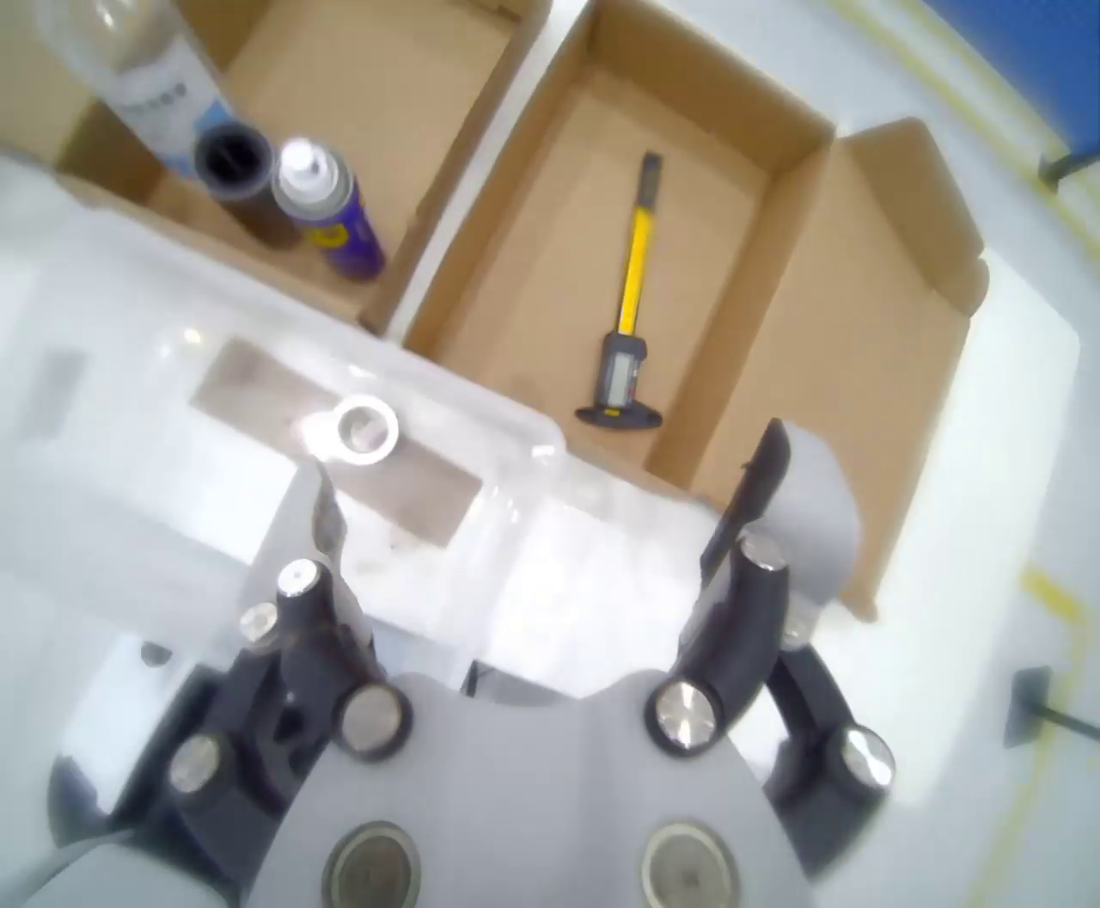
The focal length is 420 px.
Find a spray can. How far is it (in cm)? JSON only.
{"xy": [314, 187], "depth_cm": 21.0}
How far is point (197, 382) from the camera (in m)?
0.30
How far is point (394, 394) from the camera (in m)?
0.32
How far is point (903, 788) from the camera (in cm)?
39.5
